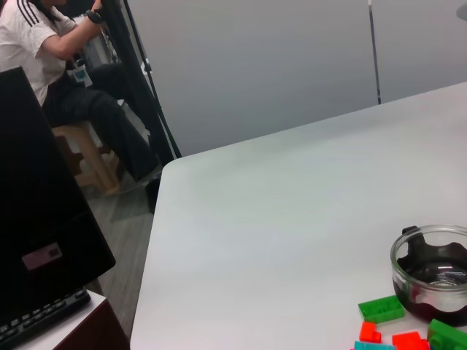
1. How long does the green block @ column 381, row 310 measure from end to end, in cm? A rough figure will do.
approx. 3 centimeters
